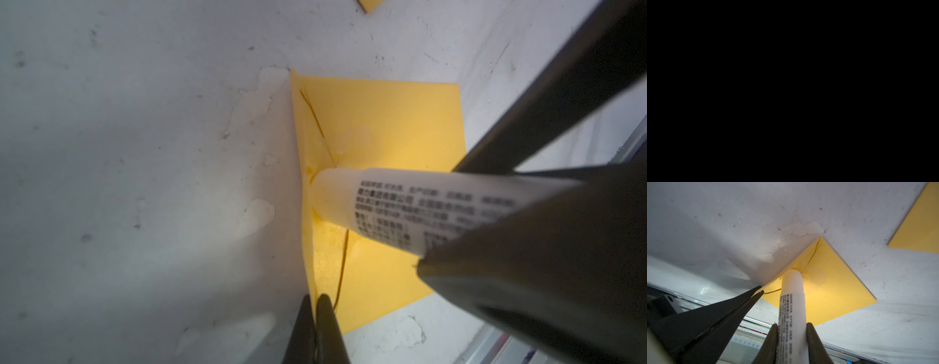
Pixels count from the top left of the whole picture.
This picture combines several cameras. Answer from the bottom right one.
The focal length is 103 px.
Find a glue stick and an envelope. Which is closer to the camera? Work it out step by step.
Glue stick: at (793, 295), depth ≈ 9.1 cm
Envelope: at (836, 284), depth ≈ 11.8 cm
Compare the depths: 9.1 < 11.8
Closer: glue stick
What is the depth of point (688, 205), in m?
0.086
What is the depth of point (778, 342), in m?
0.075
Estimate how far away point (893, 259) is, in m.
0.095
